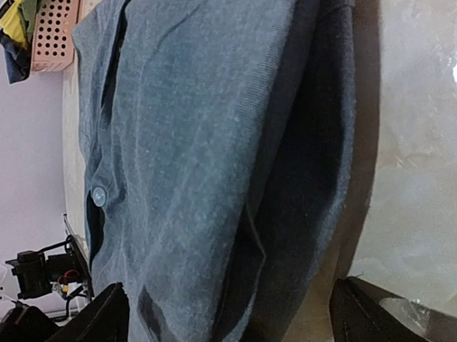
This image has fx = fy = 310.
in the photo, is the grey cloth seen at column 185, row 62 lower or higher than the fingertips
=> higher
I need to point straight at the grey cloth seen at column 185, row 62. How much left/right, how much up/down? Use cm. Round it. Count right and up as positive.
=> (-2, 7)
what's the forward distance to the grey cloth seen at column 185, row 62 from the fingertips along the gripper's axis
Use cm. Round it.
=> 5
